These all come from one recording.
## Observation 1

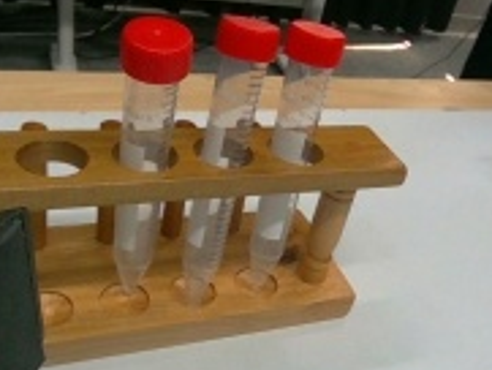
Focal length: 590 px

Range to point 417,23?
260.2 cm

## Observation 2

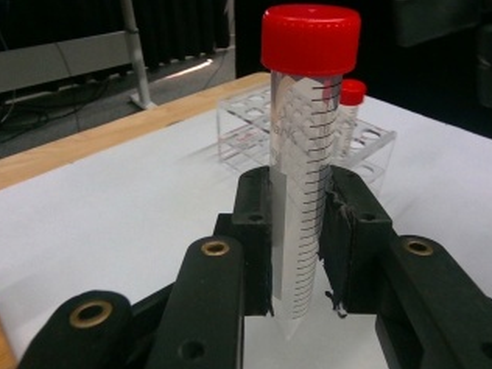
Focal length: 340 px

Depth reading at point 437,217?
30.7 cm

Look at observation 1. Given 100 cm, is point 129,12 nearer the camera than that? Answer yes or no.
no

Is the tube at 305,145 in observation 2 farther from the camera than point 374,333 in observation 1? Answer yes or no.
no

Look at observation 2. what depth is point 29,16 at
162.0 cm

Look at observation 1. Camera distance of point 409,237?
34.4 cm

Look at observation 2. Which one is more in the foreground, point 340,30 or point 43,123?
point 340,30

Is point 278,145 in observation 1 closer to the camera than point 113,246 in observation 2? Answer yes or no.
yes

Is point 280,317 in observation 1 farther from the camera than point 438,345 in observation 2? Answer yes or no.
yes

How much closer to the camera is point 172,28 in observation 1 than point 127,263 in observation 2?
8.6 cm

